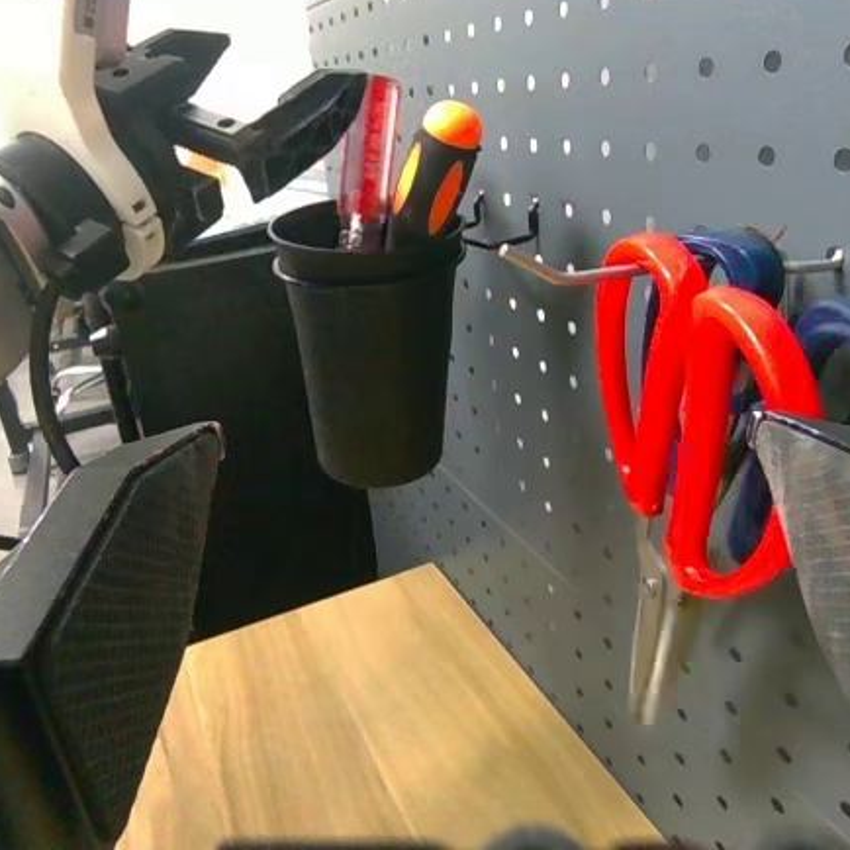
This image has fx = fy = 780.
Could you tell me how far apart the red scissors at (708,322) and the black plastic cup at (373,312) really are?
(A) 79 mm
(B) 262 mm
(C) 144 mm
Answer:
C
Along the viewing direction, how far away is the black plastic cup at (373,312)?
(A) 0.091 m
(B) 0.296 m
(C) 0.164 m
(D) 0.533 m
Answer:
B
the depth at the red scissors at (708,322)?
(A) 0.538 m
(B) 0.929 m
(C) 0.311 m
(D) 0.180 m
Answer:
D
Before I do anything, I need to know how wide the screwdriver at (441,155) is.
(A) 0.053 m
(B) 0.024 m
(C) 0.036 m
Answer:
B
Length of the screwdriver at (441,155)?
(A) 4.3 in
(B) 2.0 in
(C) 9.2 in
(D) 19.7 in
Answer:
B
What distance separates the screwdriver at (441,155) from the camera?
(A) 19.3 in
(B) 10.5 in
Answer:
B
